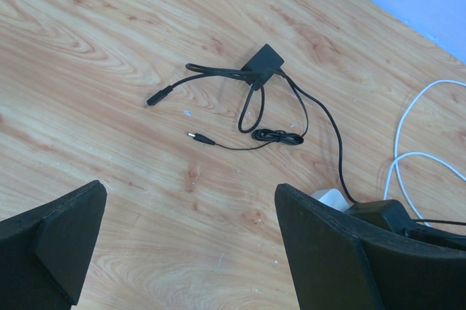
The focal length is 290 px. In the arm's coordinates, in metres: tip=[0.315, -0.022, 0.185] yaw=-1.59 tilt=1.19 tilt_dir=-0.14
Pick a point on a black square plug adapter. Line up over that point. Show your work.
Black square plug adapter: at (266, 62)
Going straight down, the gripper lands at: (145, 214)
Gap right in the image ≈ 0.136 m
Gap up in the image ≈ 0.192 m
Image right, in the arm's axes = (cos(yaw), sin(yaw)) = (cos(-1.59), sin(-1.59)) = (-0.019, -1.000)
Image up, in the arm's axes = (-sin(yaw), cos(yaw)) = (1.000, -0.019)
Move = gap right × image right + gap up × image up = 0.136 × (-0.019, -1.000) + 0.192 × (1.000, -0.019) = (0.189, -0.140) m
Target = tip + move = (0.315, -0.022) + (0.189, -0.140) = (0.504, -0.162) m
Length of the move = √(0.189² + (-0.140)²) = 0.235 m
Lined up to begin with (within 0.02 m)? 0.235 ≥ 0.02, so no
